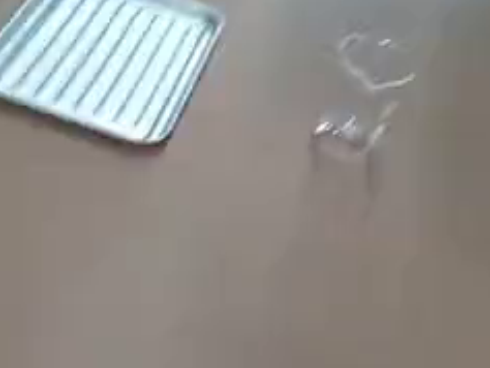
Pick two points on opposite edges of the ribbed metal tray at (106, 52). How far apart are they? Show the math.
Physical size ≈ 20.4 cm
Edge pixels: (12, 19), (195, 84)
Size in pixels = √((195 - 12)² + (84 - 19)²) = 194 px
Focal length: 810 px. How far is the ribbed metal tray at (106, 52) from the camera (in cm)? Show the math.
Distance = focal length · physical size / size in pixels = 810 · 20.4 / 194 = 85.2 cm
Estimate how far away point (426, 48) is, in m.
0.98
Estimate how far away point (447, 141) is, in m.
0.86
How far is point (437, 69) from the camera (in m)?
0.96
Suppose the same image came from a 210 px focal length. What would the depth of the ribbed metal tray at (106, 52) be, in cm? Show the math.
Distance = focal length · physical size / size in pixels = 210 · 20.4 / 194 = 22.1 cm
